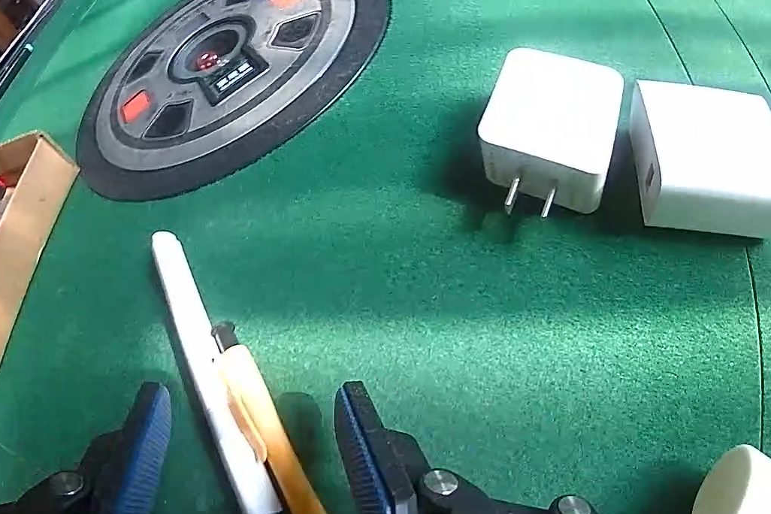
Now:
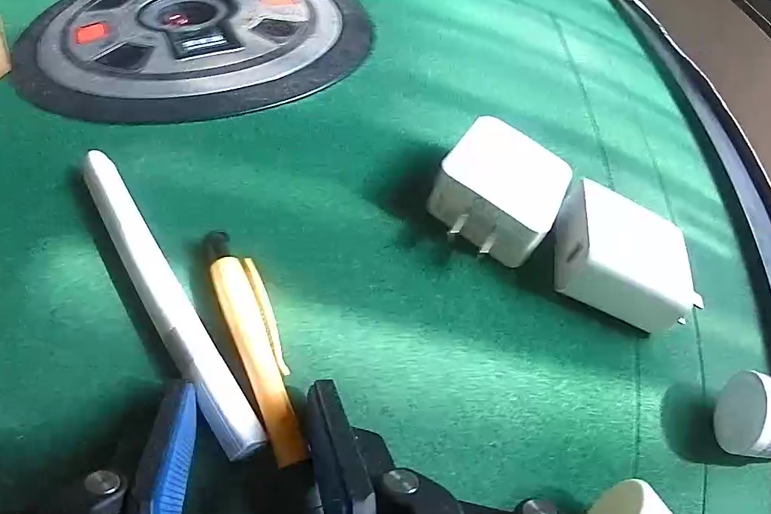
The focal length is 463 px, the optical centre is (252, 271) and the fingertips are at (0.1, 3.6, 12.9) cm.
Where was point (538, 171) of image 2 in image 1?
[584, 95]
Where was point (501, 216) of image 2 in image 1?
[554, 167]
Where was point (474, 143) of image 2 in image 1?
[506, 90]
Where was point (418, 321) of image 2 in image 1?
[496, 310]
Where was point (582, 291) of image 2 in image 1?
[670, 218]
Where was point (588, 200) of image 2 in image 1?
[648, 109]
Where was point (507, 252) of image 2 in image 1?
[579, 200]
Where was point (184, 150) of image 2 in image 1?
[241, 202]
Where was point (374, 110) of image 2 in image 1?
[407, 84]
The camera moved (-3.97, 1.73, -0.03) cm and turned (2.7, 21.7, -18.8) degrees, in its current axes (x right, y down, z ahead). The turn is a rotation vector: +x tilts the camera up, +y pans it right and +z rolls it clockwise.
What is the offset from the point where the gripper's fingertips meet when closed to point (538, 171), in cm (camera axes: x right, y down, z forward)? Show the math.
Same point in image 1: (584, 95)
Lens distortion: too large to triangulate
Depth: about 15.1 cm
Right of the camera: about 11.1 cm
Down from the camera: about -3.9 cm
From the fingertips = (right, down, depth) - fingertips = (11.1, -3.9, 15.1) - (0.1, 3.6, 12.9) = (11.0, -7.5, 2.2) cm
Would closing now pinch that exact spot? no
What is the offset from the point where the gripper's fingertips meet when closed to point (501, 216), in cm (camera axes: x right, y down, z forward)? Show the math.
Same point in image 1: (554, 167)
Lens distortion: too large to triangulate
Depth: about 14.2 cm
Right of the camera: about 8.6 cm
Down from the camera: about -1.9 cm
From the fingertips = (right, down, depth) - fingertips = (8.6, -1.9, 14.2) - (0.1, 3.6, 12.9) = (8.5, -5.5, 1.3) cm
Would closing now pinch that exact spot? no
